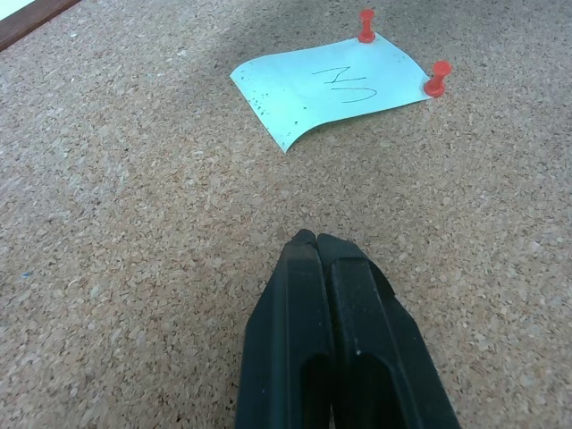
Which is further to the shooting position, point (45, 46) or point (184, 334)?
point (45, 46)

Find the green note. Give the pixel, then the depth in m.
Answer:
[333, 89], 0.145 m

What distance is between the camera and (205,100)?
0.144m

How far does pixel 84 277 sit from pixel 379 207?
9.4cm

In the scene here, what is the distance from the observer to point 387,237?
0.110m

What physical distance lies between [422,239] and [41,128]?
148 mm

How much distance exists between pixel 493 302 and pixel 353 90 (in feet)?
0.309

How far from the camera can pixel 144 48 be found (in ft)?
0.538

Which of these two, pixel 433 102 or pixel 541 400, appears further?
pixel 433 102

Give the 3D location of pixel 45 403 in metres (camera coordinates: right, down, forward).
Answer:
(-0.060, 0.046, 0.087)

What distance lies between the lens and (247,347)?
6.4 centimetres

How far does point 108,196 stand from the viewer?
12.0cm

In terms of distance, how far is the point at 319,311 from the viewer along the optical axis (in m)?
0.062

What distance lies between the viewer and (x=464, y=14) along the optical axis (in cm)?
17.5

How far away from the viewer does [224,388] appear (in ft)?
0.289

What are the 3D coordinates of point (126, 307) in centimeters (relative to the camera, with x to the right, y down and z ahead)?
(-4.5, 2.6, 9.9)

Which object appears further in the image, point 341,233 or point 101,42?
point 101,42

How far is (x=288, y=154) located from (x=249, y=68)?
2.04 inches
